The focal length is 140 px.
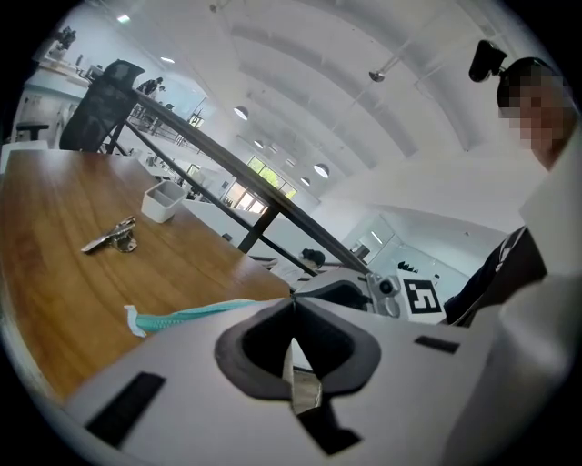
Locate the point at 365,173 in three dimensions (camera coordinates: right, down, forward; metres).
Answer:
(2.535, -1.951, 4.127)

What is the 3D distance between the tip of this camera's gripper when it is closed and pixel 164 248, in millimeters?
377

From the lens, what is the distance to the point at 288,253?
29.18 inches

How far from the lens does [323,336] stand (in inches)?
2.91

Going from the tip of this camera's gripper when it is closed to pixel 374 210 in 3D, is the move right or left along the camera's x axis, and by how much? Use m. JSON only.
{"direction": "right", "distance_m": 2.120}

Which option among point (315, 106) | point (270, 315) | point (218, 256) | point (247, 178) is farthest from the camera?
point (315, 106)

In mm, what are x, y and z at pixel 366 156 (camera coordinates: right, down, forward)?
(2299, -2250, 3515)

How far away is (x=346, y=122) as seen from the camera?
9.587ft

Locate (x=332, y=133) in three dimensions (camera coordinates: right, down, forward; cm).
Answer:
(129.2, -302.0, 362.2)

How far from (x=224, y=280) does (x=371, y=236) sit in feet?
13.928

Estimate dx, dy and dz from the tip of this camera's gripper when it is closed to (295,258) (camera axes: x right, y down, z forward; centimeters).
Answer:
(1.6, 10.4, 63.4)

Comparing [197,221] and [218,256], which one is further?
[197,221]

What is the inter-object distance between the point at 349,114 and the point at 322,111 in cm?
85.3

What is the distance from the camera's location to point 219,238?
0.511m

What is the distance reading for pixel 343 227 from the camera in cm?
368.0

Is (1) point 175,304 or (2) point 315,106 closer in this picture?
(1) point 175,304

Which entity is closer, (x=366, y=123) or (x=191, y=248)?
(x=191, y=248)

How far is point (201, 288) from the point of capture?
0.920 feet

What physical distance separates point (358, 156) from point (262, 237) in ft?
14.817

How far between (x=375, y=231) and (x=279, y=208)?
3910 mm

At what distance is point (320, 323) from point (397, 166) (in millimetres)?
4247

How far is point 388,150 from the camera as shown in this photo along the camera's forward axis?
9.033ft

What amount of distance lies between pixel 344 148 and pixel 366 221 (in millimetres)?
2543

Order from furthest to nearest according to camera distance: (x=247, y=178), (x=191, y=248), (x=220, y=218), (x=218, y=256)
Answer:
(x=220, y=218)
(x=247, y=178)
(x=218, y=256)
(x=191, y=248)

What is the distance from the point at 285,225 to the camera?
2.227m

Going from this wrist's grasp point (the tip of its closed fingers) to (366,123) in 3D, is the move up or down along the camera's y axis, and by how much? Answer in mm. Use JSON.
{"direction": "up", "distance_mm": 2614}

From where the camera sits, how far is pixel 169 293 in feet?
0.693
